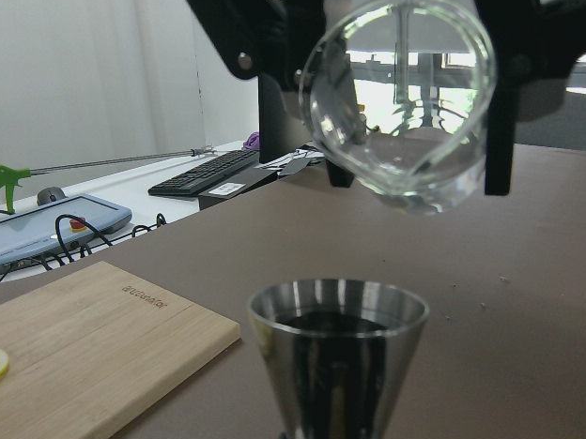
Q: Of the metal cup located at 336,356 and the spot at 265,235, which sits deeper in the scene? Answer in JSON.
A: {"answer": "spot at 265,235"}
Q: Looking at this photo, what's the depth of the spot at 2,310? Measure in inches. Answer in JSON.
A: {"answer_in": 18.1}
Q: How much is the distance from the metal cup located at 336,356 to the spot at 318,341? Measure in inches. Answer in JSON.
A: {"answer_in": 0.2}
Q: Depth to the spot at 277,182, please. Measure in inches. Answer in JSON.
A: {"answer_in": 35.5}
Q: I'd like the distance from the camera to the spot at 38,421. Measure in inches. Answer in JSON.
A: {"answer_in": 12.5}
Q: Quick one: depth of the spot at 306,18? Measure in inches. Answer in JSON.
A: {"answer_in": 4.9}
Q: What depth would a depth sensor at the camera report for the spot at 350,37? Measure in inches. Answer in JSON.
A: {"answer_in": 4.2}
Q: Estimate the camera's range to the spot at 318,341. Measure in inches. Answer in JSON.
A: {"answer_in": 4.0}
